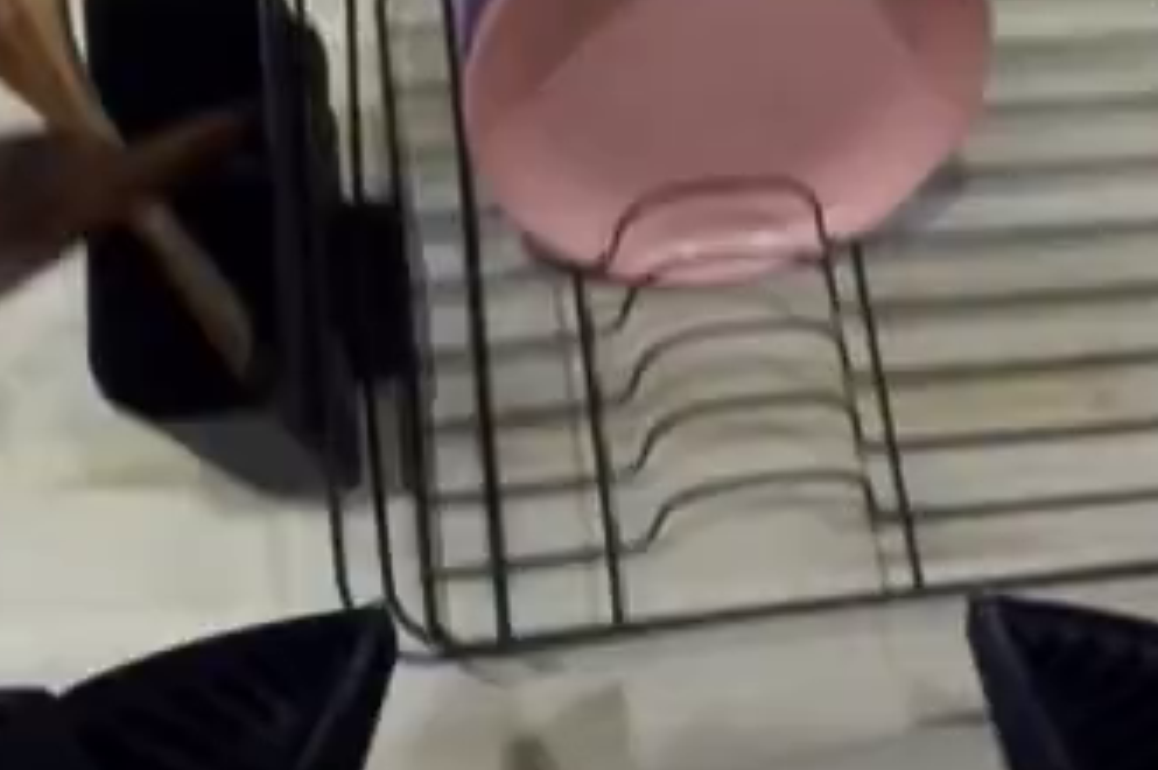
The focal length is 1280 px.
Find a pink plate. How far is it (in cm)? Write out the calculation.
Position in the image: (729, 57)
Edges: (467, 89), (981, 89)
Span in the image = 981 − 467 = 514 px
Real span ≈ 17.4 cm
Distance from the camera = focal length × real span / span in the image = 1280 × 17.4 / 514 = 43.3 cm
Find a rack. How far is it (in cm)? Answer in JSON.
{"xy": [1149, 369], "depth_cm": 50.8}
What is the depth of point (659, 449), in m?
0.485
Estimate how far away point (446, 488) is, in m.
0.474
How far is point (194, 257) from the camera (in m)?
0.376
